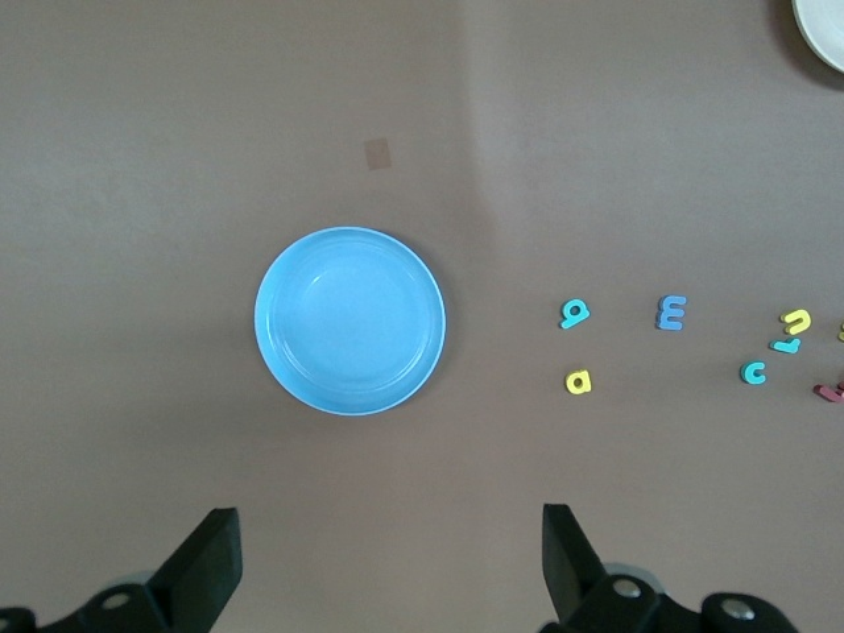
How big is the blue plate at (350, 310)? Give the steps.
Actual size ≈ 19.7 cm
Opposite edges: (255, 321), (445, 321)
Size in pixels = 445 − 255 = 190 px
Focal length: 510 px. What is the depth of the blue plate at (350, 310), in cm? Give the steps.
Depth = focal length × actual size ÷ size in pixels = 510 × 19.7 ÷ 190 = 52.9 cm
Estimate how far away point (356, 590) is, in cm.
61.0
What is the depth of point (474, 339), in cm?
55.3
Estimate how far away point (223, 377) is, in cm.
56.7
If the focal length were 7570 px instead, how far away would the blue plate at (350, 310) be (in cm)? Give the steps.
Depth = focal length × actual size ÷ size in pixels = 7570 × 19.7 ÷ 190 = 784.9 cm
